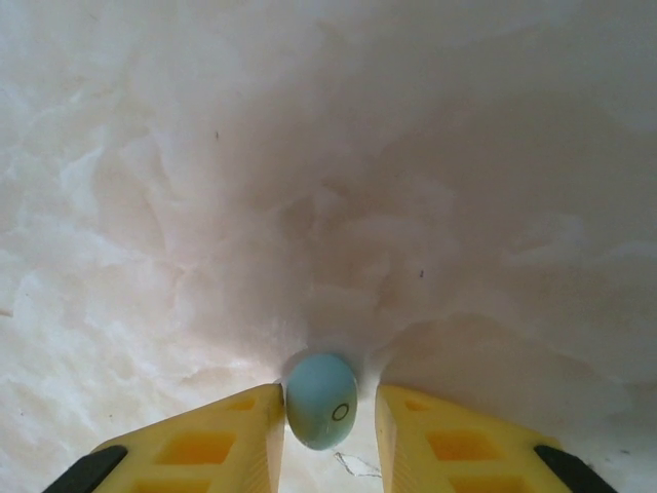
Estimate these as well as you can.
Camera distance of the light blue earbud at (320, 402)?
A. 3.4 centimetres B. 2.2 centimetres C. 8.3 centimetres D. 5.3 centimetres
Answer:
C
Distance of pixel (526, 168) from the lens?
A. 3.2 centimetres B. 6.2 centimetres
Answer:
B
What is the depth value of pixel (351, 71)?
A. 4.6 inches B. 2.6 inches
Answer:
B
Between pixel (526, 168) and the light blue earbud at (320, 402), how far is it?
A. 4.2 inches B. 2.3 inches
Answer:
B
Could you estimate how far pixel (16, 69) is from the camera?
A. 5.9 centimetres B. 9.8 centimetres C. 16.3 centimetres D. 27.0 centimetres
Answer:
B
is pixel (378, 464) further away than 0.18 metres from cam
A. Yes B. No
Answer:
B
